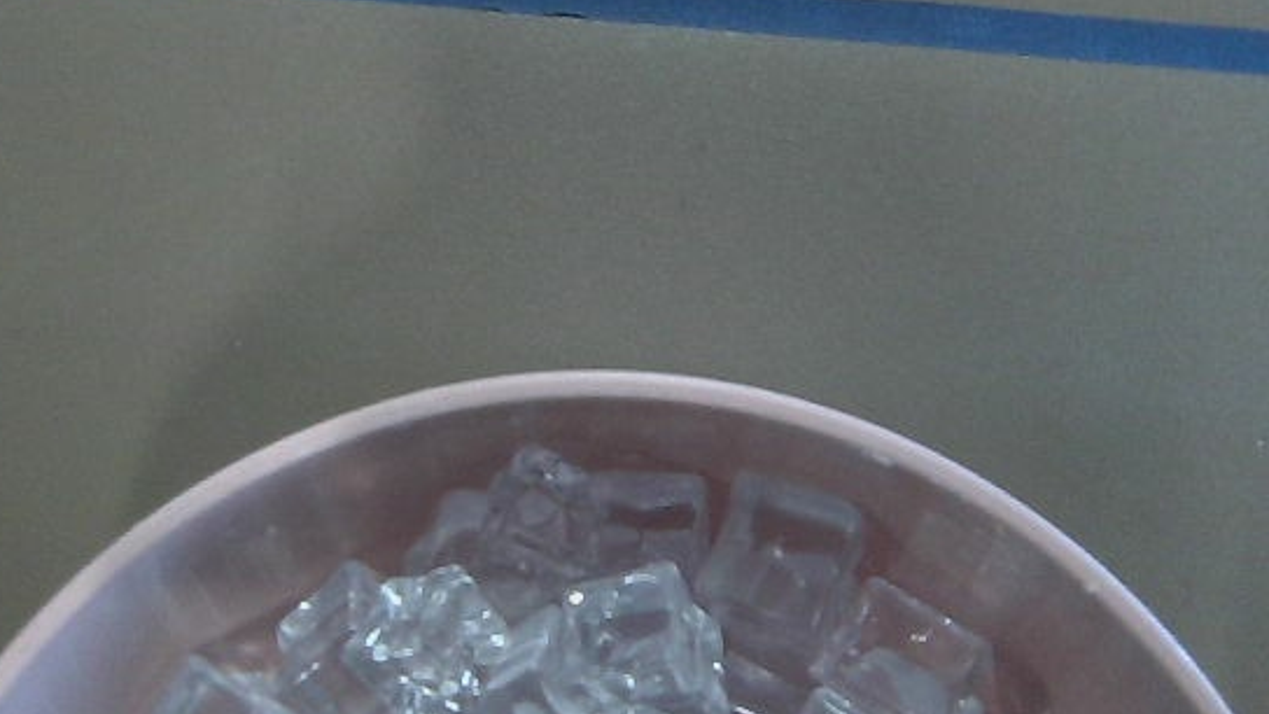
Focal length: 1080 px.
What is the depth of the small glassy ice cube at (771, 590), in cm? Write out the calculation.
Physical size ~ 3.1 cm
Edge pixels: (747, 655), (811, 489)
Size in the image = sqrt((811 - 747)**2 + (655 - 489)**2) = 178 px
Distance = focal length * physical size / size in the image = 1080 * 3.1 / 178 = 18.8 cm
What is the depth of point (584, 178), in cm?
24.4
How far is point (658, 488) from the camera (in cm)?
19.4
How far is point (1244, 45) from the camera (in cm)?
24.1
